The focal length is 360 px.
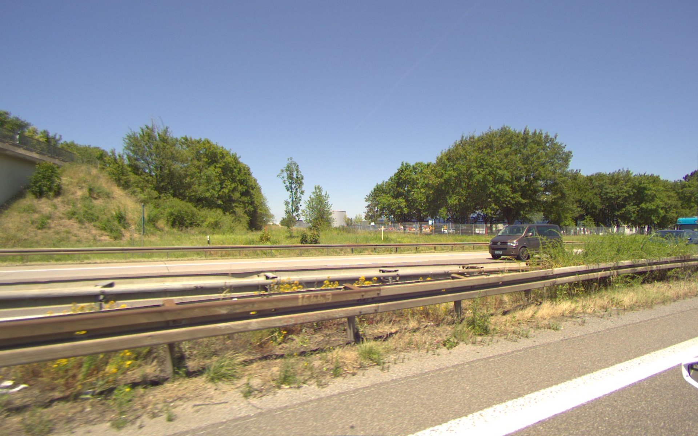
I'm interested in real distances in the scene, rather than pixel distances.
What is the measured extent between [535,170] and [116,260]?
5361cm

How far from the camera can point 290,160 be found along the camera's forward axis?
102ft

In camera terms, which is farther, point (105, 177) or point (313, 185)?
point (313, 185)

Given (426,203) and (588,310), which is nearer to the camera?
(588,310)

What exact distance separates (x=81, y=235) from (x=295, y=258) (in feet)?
48.5

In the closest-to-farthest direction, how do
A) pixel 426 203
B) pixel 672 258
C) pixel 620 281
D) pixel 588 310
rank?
pixel 588 310 < pixel 620 281 < pixel 672 258 < pixel 426 203

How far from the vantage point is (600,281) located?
8132 mm

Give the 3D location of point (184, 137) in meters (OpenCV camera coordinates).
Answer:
(-21.58, -10.26, 46.11)

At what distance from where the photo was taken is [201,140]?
145 ft

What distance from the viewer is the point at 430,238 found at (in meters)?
36.1

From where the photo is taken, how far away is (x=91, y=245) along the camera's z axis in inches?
855

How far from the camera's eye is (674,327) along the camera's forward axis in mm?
5309

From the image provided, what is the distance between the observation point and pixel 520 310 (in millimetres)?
5829

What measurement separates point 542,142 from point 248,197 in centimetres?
5027

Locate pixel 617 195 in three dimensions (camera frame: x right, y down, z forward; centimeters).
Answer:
(5678, -521, 7640)

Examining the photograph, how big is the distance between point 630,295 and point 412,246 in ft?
83.4

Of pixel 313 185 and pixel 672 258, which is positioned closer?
pixel 672 258

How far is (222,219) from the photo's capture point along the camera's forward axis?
126ft

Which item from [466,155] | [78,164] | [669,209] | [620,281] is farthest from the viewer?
[669,209]

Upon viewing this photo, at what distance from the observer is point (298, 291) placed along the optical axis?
13.6 feet

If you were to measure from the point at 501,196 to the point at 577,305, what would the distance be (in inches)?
1941

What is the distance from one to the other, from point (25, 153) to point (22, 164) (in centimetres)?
157

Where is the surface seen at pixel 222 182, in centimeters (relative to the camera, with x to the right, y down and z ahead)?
(-1684, -483, 4655)
